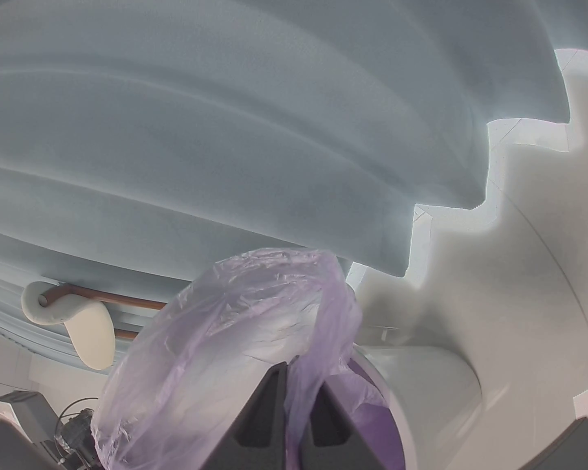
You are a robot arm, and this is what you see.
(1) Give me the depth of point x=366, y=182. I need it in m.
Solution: Point x=366, y=182 sits about 0.296 m away.
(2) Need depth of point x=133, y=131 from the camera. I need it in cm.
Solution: Close to 18.1 cm.
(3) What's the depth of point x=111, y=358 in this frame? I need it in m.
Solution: Depth: 0.501 m.
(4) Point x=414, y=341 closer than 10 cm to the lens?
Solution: no
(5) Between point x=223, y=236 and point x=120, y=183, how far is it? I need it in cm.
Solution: 20.4 cm or so.
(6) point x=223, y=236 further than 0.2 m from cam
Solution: yes
